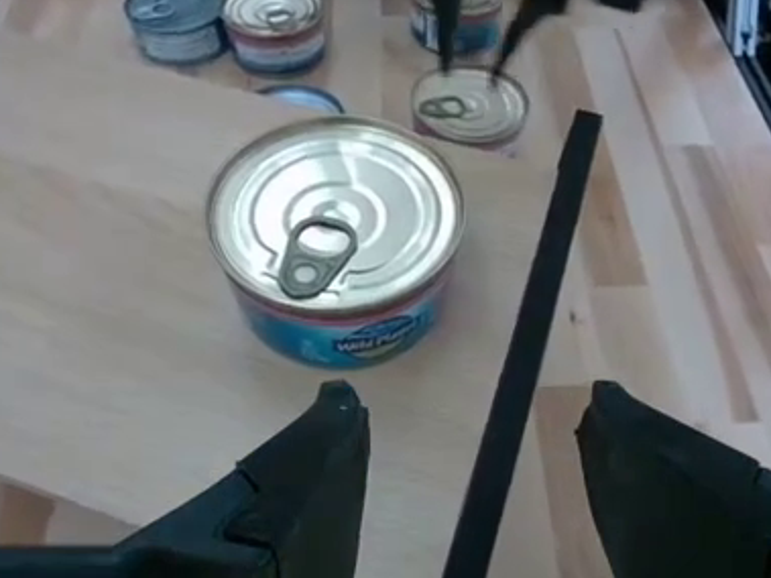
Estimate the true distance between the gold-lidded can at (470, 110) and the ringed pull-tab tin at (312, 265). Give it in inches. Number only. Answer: 13.0
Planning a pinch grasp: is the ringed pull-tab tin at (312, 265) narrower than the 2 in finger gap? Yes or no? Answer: Yes.
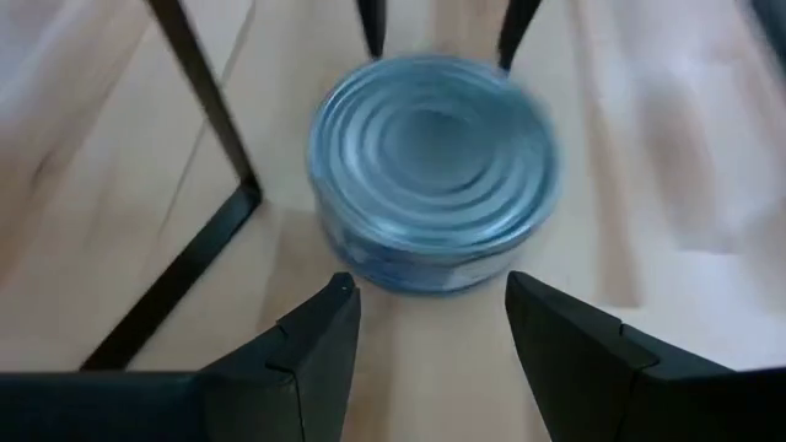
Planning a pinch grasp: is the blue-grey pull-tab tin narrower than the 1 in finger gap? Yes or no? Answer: No.
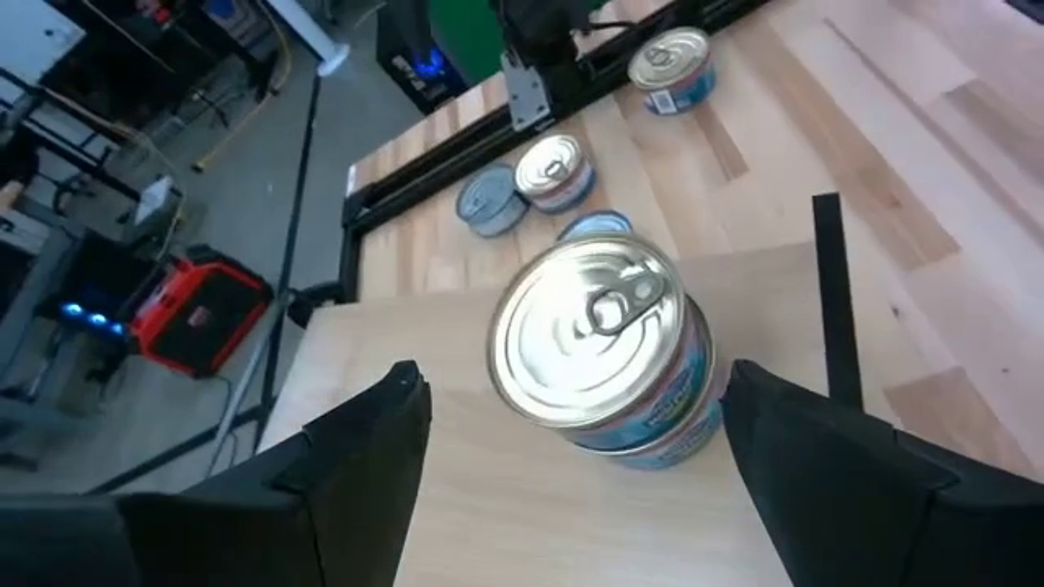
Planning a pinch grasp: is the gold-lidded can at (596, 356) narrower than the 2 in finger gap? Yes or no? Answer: No.
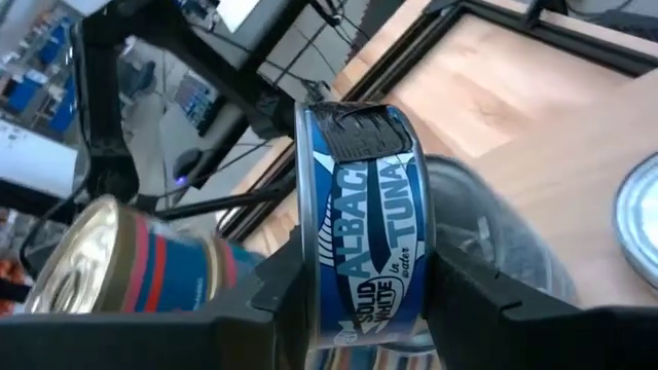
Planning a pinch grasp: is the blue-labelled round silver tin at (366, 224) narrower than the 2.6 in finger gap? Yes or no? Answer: Yes.
